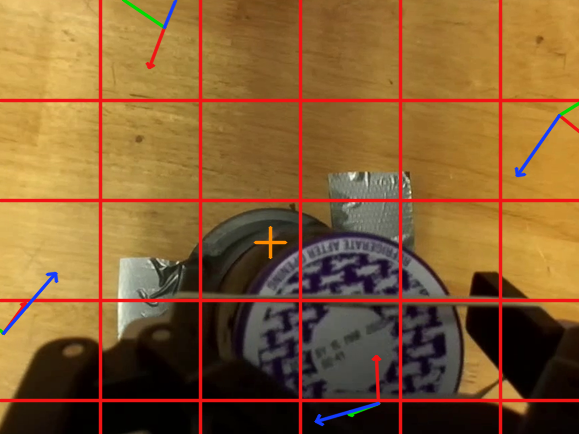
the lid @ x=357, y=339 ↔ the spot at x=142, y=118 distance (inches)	7.1
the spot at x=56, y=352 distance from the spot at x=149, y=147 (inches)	7.0
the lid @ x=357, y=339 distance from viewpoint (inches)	5.6
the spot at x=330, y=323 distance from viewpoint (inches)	5.6
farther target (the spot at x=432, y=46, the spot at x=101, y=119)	spot at x=432, y=46
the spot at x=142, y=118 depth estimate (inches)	10.4
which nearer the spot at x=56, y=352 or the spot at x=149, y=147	spot at x=56, y=352
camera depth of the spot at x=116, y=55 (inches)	10.4
